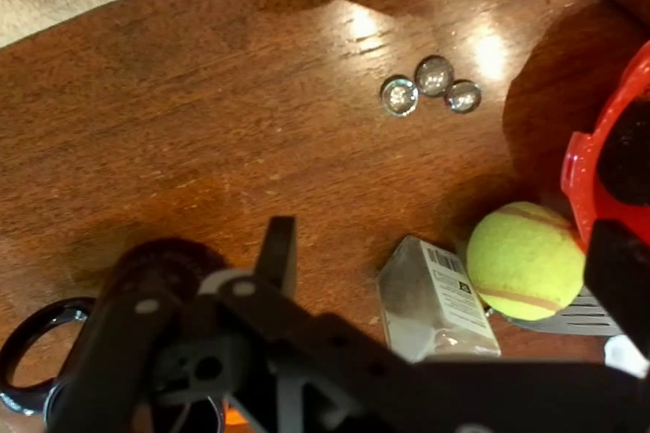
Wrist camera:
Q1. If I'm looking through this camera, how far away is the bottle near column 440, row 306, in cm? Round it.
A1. 27

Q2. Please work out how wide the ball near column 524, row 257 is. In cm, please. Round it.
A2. 6

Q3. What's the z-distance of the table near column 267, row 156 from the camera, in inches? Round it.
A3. 12

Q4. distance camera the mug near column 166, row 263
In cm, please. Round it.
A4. 29

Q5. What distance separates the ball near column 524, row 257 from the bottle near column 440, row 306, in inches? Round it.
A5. 2

